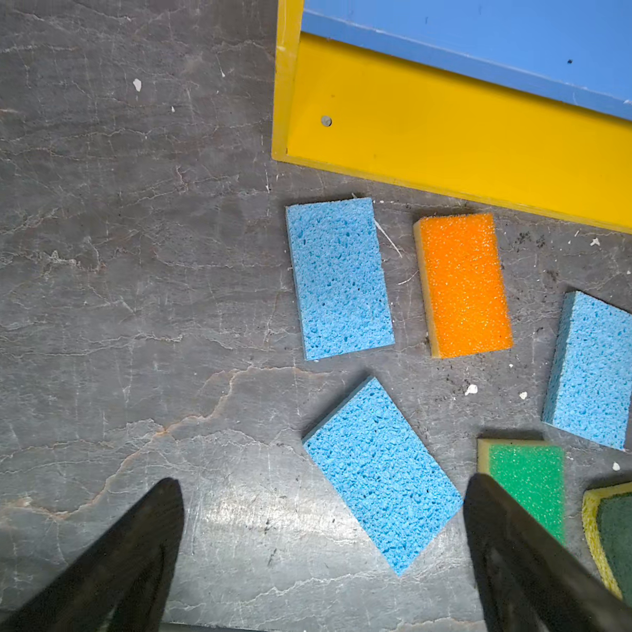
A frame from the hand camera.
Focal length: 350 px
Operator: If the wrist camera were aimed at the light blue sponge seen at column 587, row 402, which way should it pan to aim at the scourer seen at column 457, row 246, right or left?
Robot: left
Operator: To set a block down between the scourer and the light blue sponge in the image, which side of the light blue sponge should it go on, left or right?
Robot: left
